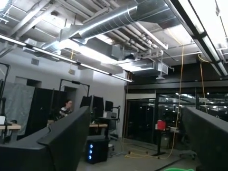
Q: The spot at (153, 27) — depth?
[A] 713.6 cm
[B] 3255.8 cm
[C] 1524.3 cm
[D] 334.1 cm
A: [D]
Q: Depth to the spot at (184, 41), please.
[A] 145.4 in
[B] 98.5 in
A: [A]
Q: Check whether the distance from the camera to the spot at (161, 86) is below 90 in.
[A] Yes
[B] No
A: [B]
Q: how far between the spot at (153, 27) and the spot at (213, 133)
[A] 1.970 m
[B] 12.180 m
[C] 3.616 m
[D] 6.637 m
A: [C]
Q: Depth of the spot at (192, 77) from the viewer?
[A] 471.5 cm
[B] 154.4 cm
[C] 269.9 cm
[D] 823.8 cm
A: [A]
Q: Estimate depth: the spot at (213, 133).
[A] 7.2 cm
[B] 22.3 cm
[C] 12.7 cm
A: [A]
